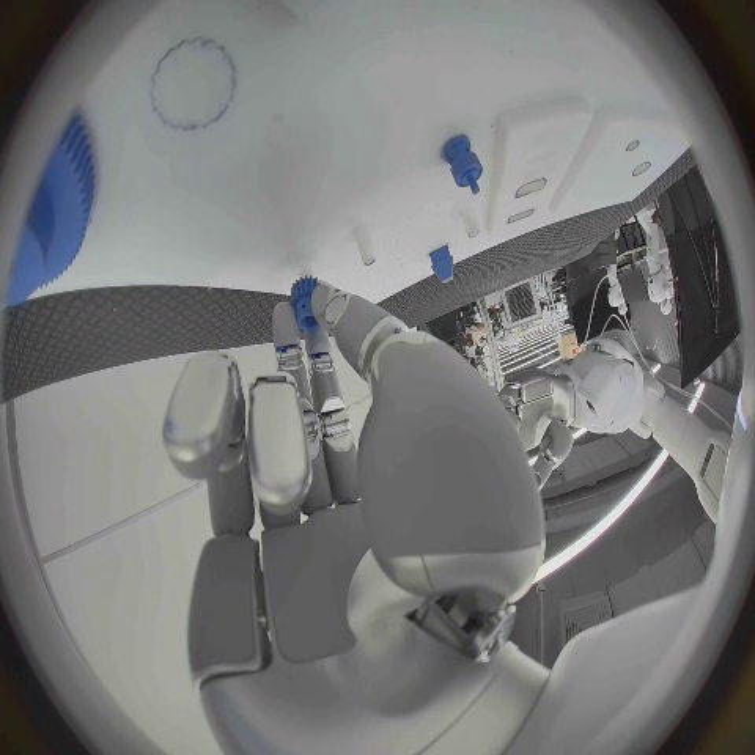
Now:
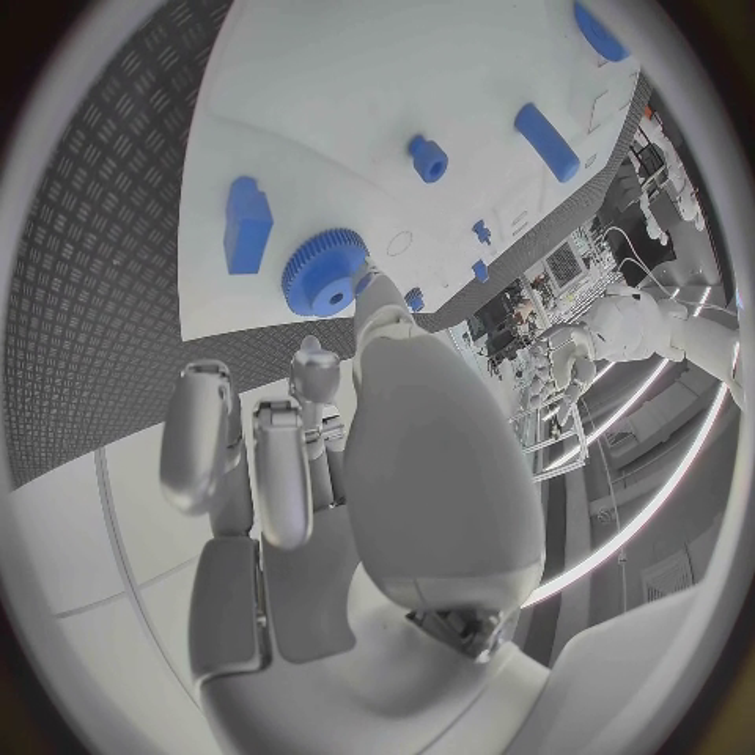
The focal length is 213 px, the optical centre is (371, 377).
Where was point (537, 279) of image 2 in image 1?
[492, 307]
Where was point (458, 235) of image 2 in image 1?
[412, 147]
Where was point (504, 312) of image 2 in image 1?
[455, 329]
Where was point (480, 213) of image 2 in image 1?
[472, 111]
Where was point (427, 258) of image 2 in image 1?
[328, 179]
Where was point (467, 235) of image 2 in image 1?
[434, 164]
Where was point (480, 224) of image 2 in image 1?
[465, 145]
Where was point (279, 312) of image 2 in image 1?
out of view
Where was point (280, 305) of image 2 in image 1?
out of view
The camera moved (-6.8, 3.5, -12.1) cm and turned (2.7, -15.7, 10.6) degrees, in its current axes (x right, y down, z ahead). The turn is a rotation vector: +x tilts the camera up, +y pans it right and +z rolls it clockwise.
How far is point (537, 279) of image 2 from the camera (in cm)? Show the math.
In image 1: (492, 307)
Lens distortion: too large to triangulate
Depth ≈ 271.0 cm
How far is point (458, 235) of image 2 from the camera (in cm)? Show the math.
In image 1: (412, 147)
Lens distortion: too large to triangulate
Depth ≈ 19.3 cm
